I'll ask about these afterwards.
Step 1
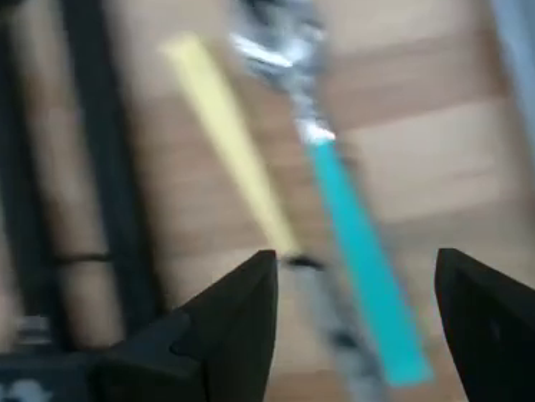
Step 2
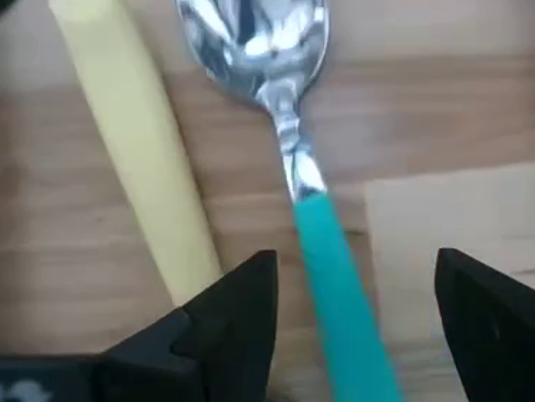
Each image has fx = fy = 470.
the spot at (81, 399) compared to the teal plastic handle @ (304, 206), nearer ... the spot at (81, 399)
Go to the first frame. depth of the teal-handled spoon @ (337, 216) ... 21.4 cm
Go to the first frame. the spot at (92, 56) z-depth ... 23.5 cm
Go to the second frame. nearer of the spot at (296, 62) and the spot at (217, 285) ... the spot at (217, 285)
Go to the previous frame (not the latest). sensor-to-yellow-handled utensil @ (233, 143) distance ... 22.2 cm
